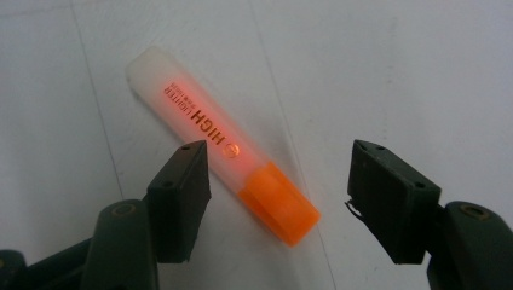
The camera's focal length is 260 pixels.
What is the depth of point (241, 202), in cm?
14.4
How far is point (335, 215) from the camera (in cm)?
15.2
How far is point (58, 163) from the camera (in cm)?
13.1
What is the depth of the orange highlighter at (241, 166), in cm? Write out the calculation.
Physical size ≈ 12.6 cm
Opposite edges: (137, 56), (304, 233)
Size in the image = √((304 − 137)² + (233 − 56)²) = 243 px
Distance = focal length × physical size / size in the image = 260 × 12.6 / 243 = 13.5 cm
